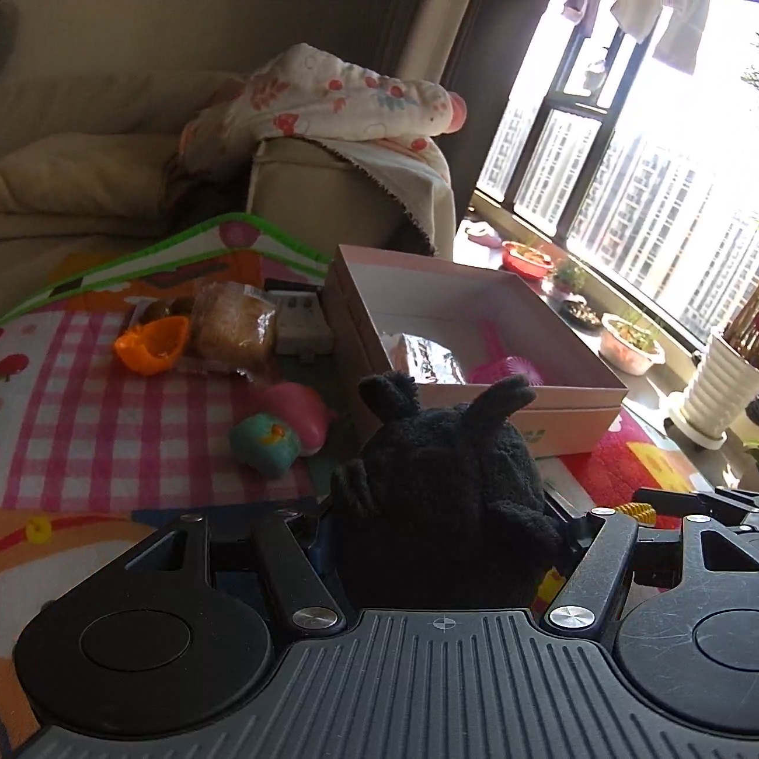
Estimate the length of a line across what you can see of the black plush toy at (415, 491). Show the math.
Real span ≈ 5.7 cm
Opposite edges: (331, 491), (542, 491)
Span in the image = 542 − 331 = 211 px
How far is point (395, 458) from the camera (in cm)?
11.2
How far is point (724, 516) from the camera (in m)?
0.240
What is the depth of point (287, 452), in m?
0.227
